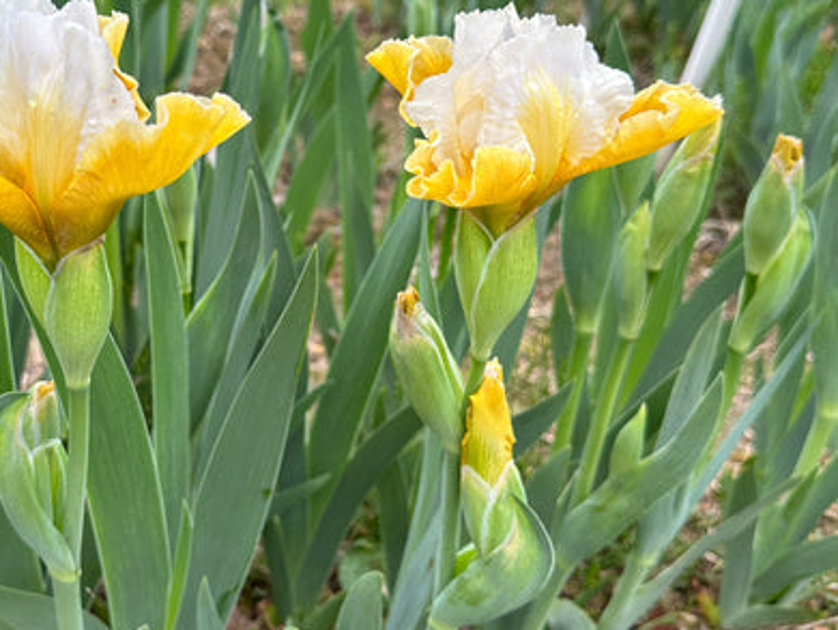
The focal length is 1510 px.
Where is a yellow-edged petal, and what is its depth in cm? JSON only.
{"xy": [140, 162], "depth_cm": 36.2}
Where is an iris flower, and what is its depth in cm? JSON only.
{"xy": [24, 119], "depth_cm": 36.2}
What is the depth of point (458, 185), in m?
0.391
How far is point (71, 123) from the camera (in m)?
0.360
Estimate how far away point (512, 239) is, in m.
0.418
